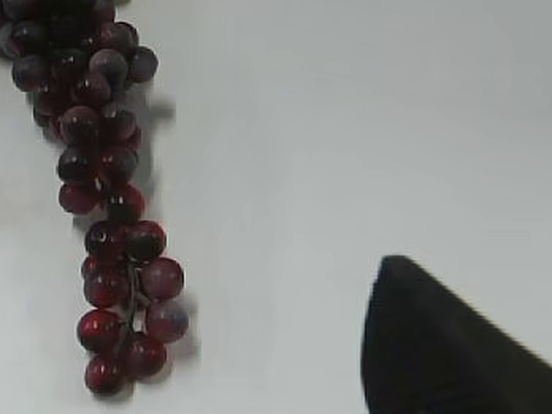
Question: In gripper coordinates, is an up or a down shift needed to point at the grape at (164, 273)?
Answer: Down.

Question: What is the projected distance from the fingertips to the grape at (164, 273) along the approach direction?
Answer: 8.2 in.

